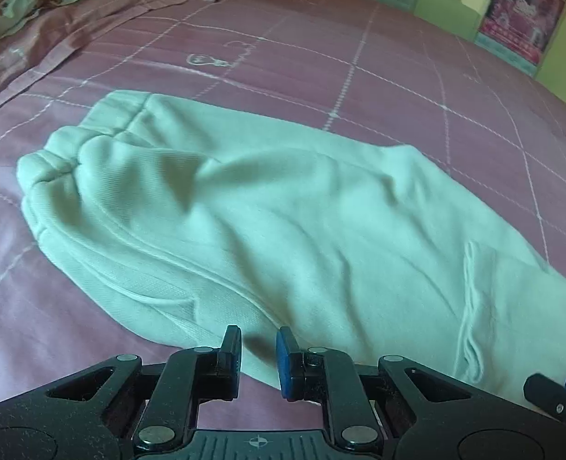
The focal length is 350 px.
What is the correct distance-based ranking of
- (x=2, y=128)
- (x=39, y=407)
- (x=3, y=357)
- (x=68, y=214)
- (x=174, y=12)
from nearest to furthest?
(x=39, y=407), (x=3, y=357), (x=68, y=214), (x=2, y=128), (x=174, y=12)

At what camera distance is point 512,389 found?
0.662ft

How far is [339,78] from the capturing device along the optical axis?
1.510ft

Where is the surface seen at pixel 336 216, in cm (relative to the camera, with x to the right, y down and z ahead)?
(4.2, -1.1, 27.0)

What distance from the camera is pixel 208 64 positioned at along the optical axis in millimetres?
436

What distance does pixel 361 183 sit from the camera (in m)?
0.296

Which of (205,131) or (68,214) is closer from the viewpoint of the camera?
(68,214)

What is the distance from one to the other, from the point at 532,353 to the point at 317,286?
8.11 inches

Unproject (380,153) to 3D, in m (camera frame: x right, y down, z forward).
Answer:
(0.099, -0.078, 0.337)

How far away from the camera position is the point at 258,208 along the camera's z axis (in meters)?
0.255

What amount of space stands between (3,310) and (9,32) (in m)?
0.497

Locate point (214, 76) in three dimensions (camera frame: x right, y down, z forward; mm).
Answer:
(-86, -203, 417)

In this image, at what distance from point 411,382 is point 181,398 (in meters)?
0.057

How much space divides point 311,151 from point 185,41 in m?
0.333

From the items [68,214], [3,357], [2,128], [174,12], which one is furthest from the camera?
[174,12]

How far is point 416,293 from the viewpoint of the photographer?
0.791ft

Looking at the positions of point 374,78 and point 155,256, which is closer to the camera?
point 155,256

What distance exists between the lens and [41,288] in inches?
7.16

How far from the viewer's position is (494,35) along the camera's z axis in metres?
1.367

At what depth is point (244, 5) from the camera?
24.54 inches

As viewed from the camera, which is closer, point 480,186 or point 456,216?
point 456,216

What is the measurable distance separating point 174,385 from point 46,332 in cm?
14.5
